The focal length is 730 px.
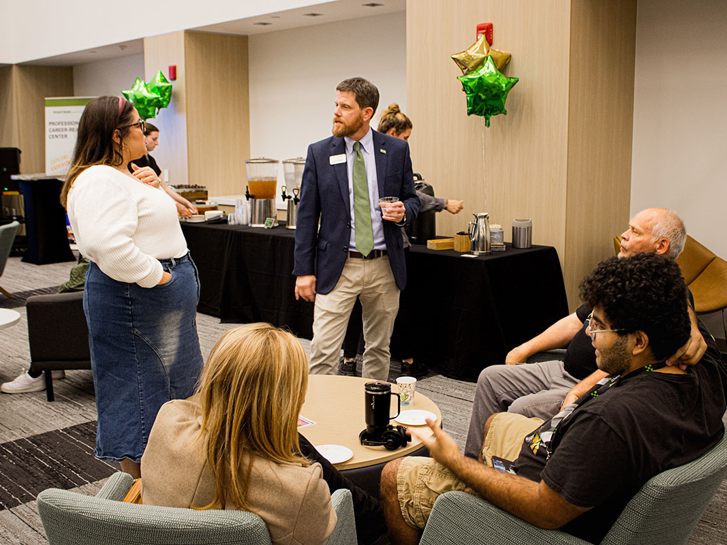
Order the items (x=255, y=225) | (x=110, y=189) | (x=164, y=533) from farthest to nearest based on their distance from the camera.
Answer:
1. (x=255, y=225)
2. (x=110, y=189)
3. (x=164, y=533)

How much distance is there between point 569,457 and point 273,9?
650cm

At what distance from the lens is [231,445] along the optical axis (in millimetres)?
1410

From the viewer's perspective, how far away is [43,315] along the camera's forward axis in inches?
159

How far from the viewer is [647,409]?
157 centimetres

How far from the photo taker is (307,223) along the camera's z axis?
3694mm

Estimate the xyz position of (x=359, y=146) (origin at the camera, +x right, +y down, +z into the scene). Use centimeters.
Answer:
(-2, -64, 371)

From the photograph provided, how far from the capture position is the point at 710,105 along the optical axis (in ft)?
16.0

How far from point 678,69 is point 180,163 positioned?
5.64m

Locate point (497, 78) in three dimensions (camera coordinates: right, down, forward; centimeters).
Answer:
(86, -126, 470)

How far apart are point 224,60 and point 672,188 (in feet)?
18.0

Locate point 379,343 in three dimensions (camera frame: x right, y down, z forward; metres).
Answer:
(0.08, 0.38, 3.88)

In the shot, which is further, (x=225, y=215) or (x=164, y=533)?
(x=225, y=215)

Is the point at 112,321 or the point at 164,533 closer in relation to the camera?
the point at 164,533

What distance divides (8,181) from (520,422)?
398 inches

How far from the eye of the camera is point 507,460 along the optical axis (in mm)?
2168

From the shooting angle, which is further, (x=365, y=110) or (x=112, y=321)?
(x=365, y=110)

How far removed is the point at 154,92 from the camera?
829 centimetres

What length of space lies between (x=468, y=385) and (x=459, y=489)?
8.22 feet

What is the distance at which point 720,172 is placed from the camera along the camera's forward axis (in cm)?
489

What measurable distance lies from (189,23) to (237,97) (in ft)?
3.23

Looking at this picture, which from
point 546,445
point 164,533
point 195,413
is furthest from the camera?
point 546,445

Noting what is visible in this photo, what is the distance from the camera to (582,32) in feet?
15.5
